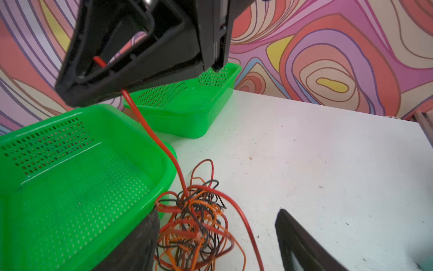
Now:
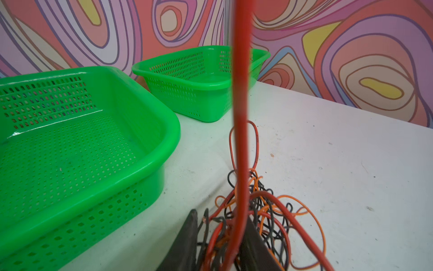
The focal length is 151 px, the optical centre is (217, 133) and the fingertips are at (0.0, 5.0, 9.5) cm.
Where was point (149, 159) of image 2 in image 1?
[159, 188]
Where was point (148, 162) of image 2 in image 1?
[158, 190]
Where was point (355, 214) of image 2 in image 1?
[310, 193]
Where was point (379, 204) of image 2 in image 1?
[327, 182]
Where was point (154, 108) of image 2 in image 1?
[152, 142]
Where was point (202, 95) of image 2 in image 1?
[188, 118]
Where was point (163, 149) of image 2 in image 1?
[168, 178]
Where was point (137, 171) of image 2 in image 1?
[151, 199]
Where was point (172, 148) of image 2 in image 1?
[174, 175]
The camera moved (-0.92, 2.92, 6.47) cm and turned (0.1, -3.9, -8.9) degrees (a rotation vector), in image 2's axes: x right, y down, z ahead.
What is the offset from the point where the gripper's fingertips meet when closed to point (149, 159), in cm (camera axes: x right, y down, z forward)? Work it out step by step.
In image 1: (159, 188)
Lens distortion: small, but non-square pixels can throw off triangulation
Depth ≈ 12.7 cm
Right of the camera = (x − centre x) × depth / focal length = (149 − 217) × 12.7 / 151 = -5.7 cm
Down from the camera = (y − centre y) × depth / focal length = (159 − 133) × 12.7 / 151 = 2.2 cm
Offset = (right, down, depth) − fingertips = (-5.7, 2.2, 12.7) − (0.0, 5.0, 9.5) = (-5.7, -2.8, 3.2) cm
Between the fingers? no
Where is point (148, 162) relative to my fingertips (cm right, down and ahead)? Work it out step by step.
In image 1: (158, 190)
Lens distortion: small, but non-square pixels can throw off triangulation
Depth ≈ 12.5 cm
Right of the camera ≈ -5.7 cm
Down from the camera ≈ 2.2 cm
Offset = (right, down, depth) − fingertips = (-5.7, 2.2, 12.5) − (0.0, 5.0, 9.5) = (-5.7, -2.8, 3.0) cm
Between the fingers? no
